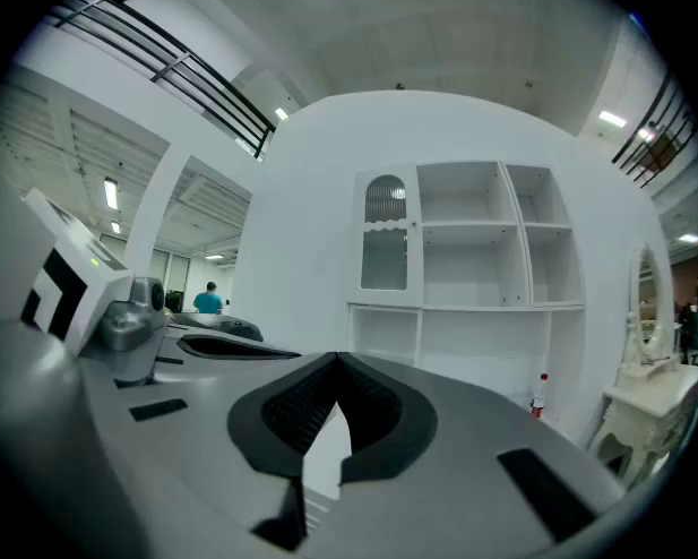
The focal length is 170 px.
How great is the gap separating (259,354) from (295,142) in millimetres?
2103

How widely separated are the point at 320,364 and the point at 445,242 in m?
0.841

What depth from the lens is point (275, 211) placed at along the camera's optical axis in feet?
4.409

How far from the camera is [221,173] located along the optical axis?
1.191m

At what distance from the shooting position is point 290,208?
1269 millimetres

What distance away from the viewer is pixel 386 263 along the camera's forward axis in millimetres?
659

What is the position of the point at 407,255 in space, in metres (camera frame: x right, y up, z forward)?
(0.221, 0.090, 0.622)

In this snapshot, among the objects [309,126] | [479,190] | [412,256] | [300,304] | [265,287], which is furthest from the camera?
[309,126]

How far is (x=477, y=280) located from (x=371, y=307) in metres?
0.535

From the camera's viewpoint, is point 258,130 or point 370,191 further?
point 258,130

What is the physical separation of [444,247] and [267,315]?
122.6cm

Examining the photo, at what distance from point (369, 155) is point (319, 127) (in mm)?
857

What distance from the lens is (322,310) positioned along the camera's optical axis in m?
1.009

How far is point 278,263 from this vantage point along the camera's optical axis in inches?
47.87

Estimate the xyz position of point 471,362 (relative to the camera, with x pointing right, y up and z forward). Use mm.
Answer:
(575, -395, 674)

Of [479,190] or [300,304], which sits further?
[300,304]

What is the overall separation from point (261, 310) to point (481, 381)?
143.7cm

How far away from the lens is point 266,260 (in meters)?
1.277

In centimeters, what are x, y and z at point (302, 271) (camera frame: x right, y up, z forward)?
(-30.9, 5.6, 111.3)

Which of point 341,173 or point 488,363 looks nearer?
point 488,363

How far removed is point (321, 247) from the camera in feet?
3.551

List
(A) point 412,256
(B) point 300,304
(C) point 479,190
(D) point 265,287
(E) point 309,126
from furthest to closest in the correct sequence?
(E) point 309,126
(D) point 265,287
(B) point 300,304
(C) point 479,190
(A) point 412,256

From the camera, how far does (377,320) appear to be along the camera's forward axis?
0.856 metres
